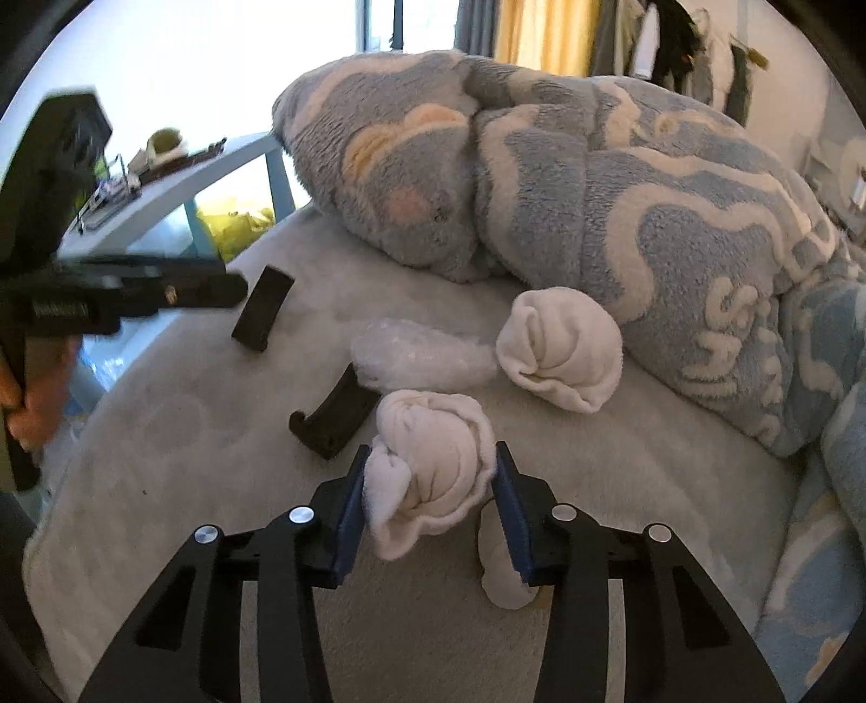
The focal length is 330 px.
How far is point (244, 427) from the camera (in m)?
0.135
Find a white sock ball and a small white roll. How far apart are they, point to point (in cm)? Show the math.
White sock ball: at (428, 476), depth ≈ 9.8 cm
Small white roll: at (501, 563), depth ≈ 10.9 cm
Offset across the image ≈ 5.0 cm
Depth offset = 10.9 − 9.8 = 1.1 cm
Total distance = √(offset across the image² + depth offset²) = √(5.0² + 1.1²) = 5.1 cm
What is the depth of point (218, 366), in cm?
15.5
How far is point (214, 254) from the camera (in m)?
0.985
